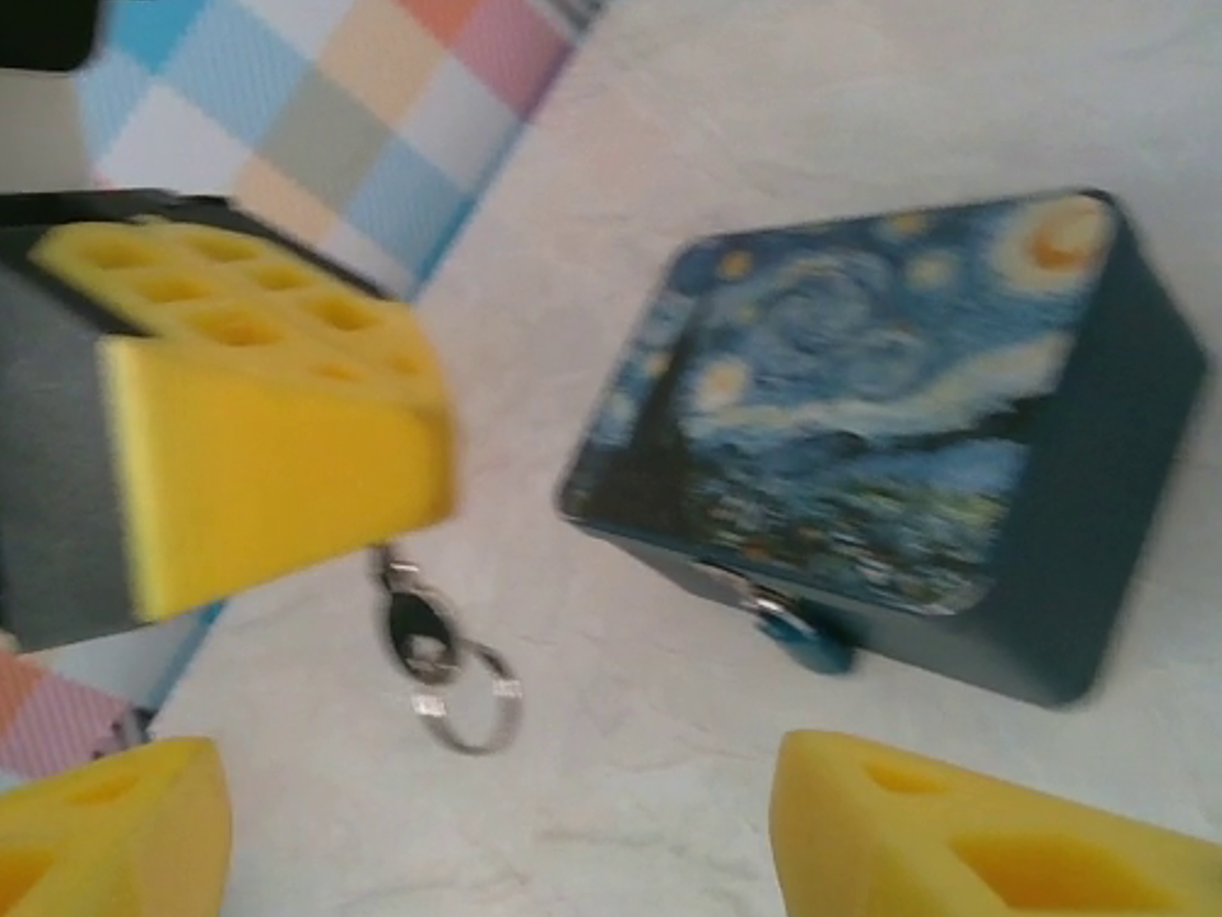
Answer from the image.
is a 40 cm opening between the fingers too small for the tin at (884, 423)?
No
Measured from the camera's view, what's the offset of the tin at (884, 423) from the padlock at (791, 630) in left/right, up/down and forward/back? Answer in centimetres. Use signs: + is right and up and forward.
1.3, 6.8, -4.3
